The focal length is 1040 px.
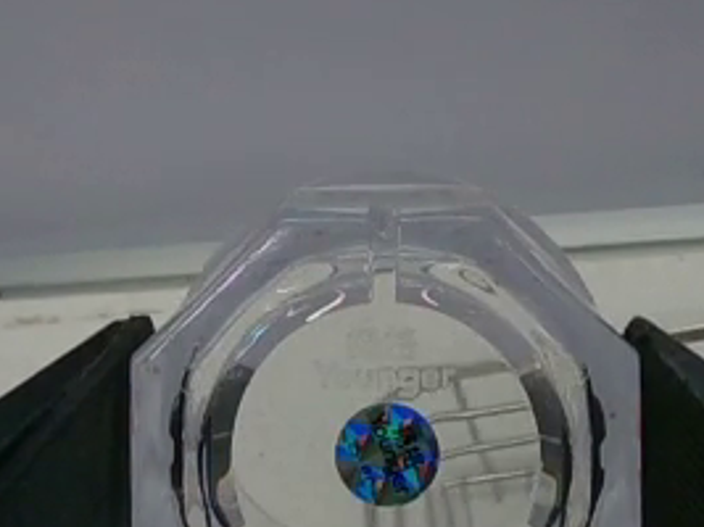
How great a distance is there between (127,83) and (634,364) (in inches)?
14.87

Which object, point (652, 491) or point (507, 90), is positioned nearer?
point (652, 491)

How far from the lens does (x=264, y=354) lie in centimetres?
13.2

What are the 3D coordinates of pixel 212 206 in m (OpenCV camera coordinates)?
(-0.075, -0.031, 0.564)

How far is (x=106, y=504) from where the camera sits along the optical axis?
0.122 m

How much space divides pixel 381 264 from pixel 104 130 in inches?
15.68

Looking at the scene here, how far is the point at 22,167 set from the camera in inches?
21.28

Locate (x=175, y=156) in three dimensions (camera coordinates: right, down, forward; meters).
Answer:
(-0.088, -0.054, 0.523)

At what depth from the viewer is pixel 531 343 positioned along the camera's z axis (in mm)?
132

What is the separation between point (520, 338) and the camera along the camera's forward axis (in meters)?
0.132

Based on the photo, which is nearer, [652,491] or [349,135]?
[652,491]

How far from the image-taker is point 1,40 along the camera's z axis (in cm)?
45.0

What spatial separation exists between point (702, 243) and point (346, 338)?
17.66 inches

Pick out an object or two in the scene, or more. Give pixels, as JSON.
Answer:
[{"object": "glass", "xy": [386, 451]}]

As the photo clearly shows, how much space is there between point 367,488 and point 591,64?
1.116 ft

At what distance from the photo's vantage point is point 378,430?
13.3cm

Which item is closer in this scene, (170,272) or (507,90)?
(507,90)

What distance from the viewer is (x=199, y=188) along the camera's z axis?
1.798ft
